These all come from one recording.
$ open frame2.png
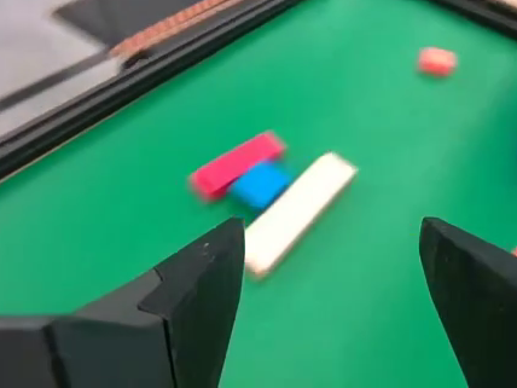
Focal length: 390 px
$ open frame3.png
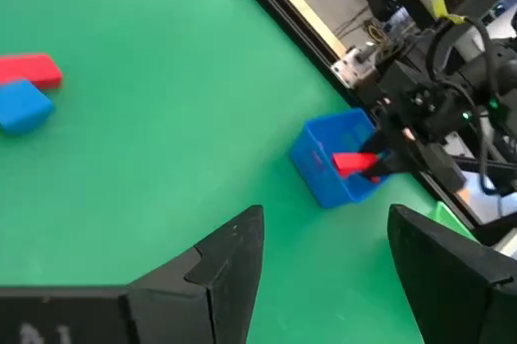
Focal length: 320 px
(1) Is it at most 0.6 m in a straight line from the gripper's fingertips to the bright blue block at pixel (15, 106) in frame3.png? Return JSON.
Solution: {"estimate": true}
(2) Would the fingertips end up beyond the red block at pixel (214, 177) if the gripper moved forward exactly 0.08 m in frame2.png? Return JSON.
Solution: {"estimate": false}
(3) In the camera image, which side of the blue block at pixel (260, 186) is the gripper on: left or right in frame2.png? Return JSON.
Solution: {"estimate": "right"}
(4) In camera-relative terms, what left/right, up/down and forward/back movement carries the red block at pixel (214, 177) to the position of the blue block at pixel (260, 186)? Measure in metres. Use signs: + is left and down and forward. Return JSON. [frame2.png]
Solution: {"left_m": -0.036, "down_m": 0.007, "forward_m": -0.008}
